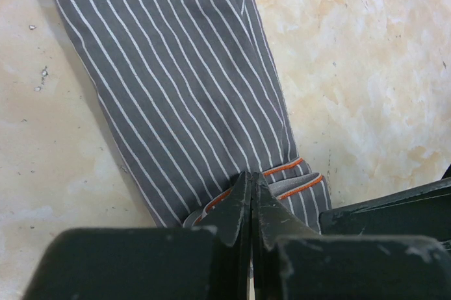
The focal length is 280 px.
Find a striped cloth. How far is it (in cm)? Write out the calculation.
Location: (171, 45)
Edges: (113, 136), (276, 73)
Size in pixels = sqrt((276 - 113)^2 + (136 - 73)^2) = 175 px
Real size ≈ 9.7 cm
Depth = focal length * real size / size in pixels = 280 * 9.7 / 175 = 15.5 cm
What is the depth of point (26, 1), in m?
0.118
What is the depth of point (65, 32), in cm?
12.4
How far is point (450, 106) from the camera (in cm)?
28.8
